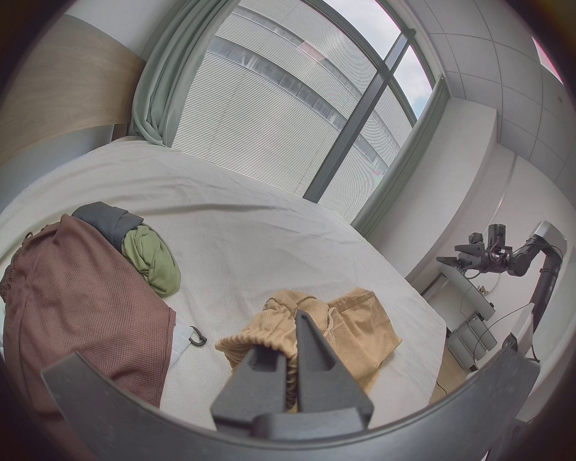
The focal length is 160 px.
Quick check: how far is the spot at x=380, y=219 from the spot at x=184, y=302 in inches? Reply in plain English. -> That's roughly 88.5 inches.
quick check: the spot at x=289, y=127 or the spot at x=397, y=172 closer to cam? Reply in plain English. -> The spot at x=289, y=127, it seems.
What is the distance between the camera and the spot at x=399, y=113 in inches? Reply in plain English. -> The depth is 50.5 inches.
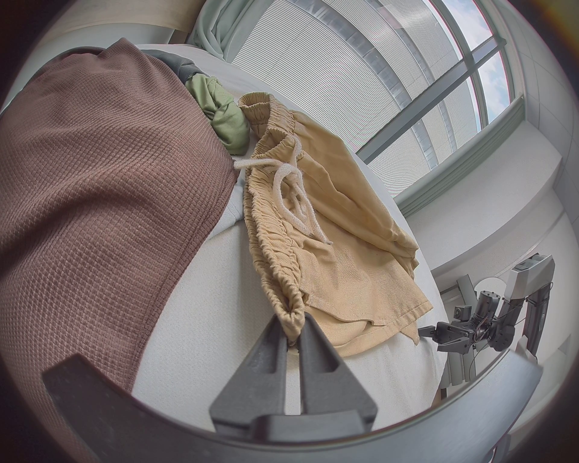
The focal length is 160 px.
Quick check: how far is the spot at x=373, y=141 from the spot at x=293, y=158 in inches? Reply in plain English. -> That's roughly 59.5 inches.
quick check: the spot at x=351, y=165 or the spot at x=245, y=198 closer to cam? Reply in plain English. -> The spot at x=245, y=198, it seems.
What is the distance between the camera and the spot at x=248, y=121 in inches? Reply in plain English. -> The depth is 6.9 inches.
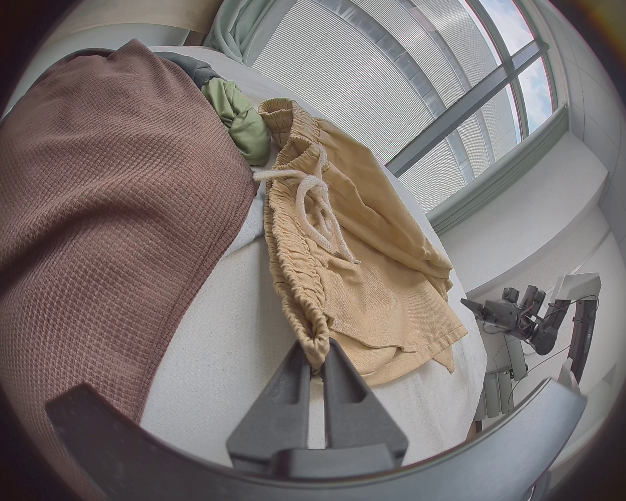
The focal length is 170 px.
Quick check: how far is the spot at x=325, y=258 from the spot at x=243, y=118 in inches? Reply in plain English. -> That's roughly 6.6 inches.
quick check: the spot at x=367, y=217 or the spot at x=301, y=191 closer to cam? Reply in plain English. -> The spot at x=301, y=191, it seems.
What is the distance between the camera and the spot at x=325, y=258 in inches? Reply in plain English. -> The depth is 4.7 inches.
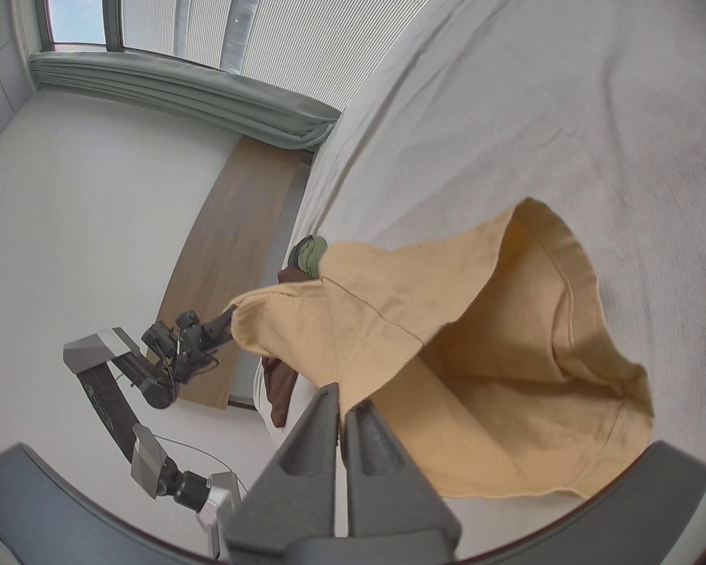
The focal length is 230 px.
Quick check: how far is the spot at x=199, y=211 from the spot at x=249, y=447 in inches? Reply in plain English. -> That's roughly 45.5 inches.
quick check: the spot at x=240, y=128 or the spot at x=234, y=74 closer to cam? Reply in plain English. -> The spot at x=234, y=74, it seems.
What is the distance between the camera and the spot at x=537, y=191 in inches? Reply in plain English. -> The depth is 5.8 inches.
